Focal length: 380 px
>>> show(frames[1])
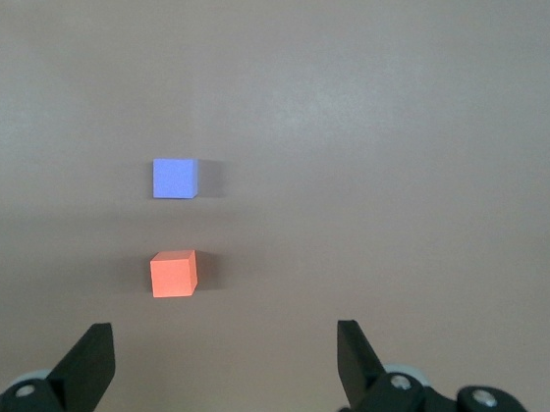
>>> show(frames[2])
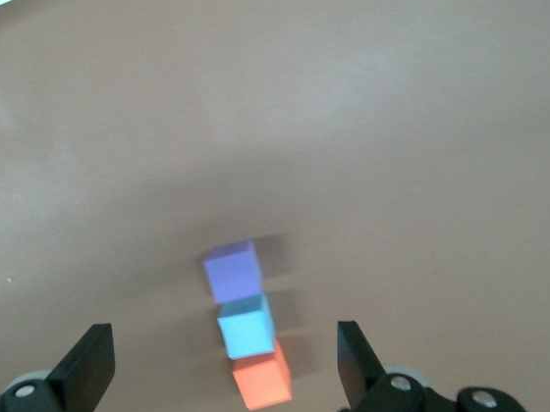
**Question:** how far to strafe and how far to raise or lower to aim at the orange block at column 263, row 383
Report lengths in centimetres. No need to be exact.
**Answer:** right by 3 centimeters, then down by 24 centimeters

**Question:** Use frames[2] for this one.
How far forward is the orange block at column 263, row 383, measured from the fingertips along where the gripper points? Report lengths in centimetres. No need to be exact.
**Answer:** 32 centimeters

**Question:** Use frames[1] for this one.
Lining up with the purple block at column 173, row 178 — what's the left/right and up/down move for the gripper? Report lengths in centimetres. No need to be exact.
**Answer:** left by 11 centimeters, then up by 3 centimeters

